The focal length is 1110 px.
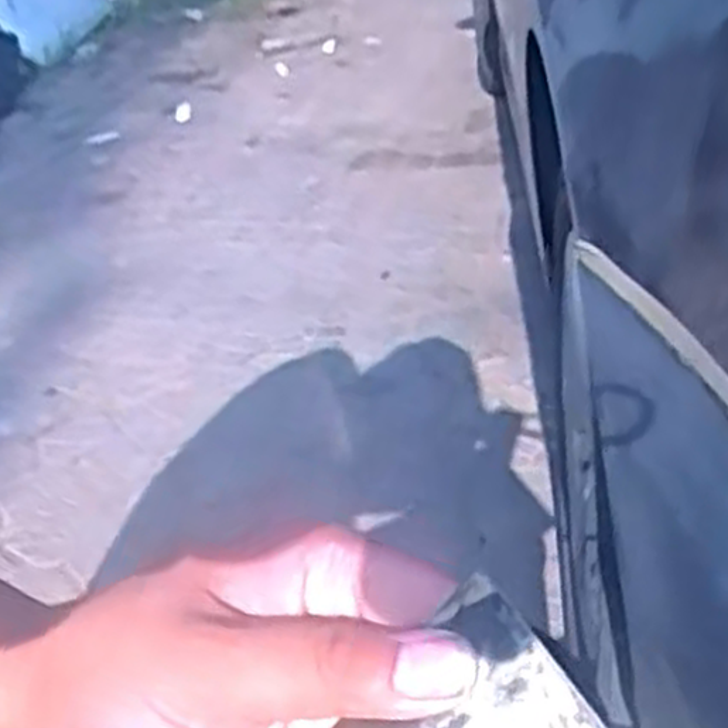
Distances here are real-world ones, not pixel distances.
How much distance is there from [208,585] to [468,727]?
7.6cm

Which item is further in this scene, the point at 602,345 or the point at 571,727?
the point at 602,345

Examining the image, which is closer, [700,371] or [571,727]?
[571,727]

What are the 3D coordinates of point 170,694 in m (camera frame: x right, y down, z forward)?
(-0.046, 0.079, 0.261)

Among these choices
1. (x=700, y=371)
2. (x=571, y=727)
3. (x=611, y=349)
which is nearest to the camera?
(x=571, y=727)

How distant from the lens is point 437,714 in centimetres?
26.5

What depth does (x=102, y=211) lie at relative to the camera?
2718mm

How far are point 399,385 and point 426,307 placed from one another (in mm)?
333

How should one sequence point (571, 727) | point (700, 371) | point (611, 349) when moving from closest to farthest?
point (571, 727)
point (700, 371)
point (611, 349)

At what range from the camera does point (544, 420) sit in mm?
1747

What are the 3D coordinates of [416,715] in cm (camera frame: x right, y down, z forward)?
(1.3, 8.6, 26.4)

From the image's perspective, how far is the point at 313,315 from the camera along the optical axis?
82.70 inches

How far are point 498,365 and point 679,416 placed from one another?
52.55 inches

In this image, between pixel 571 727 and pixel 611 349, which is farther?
pixel 611 349

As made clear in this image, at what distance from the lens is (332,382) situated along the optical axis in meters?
1.942

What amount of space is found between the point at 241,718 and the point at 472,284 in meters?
1.945

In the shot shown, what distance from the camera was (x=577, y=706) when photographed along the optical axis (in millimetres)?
245

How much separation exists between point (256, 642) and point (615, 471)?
420 millimetres

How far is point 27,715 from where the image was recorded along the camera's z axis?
11.20 inches

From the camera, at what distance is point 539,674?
254 mm

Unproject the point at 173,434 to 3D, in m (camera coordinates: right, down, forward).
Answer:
(-0.317, 0.123, 1.885)

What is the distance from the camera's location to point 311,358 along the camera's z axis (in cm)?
199.5
